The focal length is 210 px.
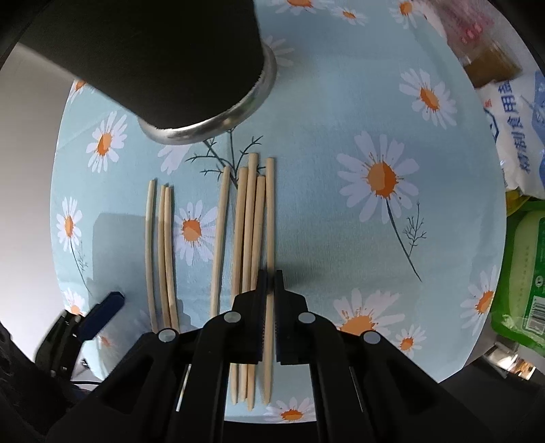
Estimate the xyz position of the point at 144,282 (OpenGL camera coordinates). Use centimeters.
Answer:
(-9.8, -4.4, -13.9)

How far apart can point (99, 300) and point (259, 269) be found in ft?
0.553

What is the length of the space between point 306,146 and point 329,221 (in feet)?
0.164

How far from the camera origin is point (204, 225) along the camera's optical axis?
0.132m

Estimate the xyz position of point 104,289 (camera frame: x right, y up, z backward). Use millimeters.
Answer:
(-156, -60, -144)

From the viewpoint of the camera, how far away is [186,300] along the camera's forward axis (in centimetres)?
13.6

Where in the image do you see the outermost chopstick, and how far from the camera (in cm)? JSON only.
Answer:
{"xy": [270, 222], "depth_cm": 12.8}

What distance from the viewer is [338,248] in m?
0.126

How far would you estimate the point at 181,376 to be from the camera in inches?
2.24

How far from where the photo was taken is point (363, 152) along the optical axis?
12.2cm

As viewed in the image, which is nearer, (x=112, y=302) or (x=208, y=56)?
(x=208, y=56)

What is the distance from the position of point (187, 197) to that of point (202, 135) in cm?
4.4

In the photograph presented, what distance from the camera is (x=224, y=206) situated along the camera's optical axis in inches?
5.10

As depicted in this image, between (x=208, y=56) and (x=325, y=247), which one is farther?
(x=325, y=247)

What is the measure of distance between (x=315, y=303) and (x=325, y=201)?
6.6 centimetres

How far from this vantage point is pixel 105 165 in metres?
0.139

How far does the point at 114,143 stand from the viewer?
0.451ft

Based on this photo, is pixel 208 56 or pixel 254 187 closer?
pixel 208 56
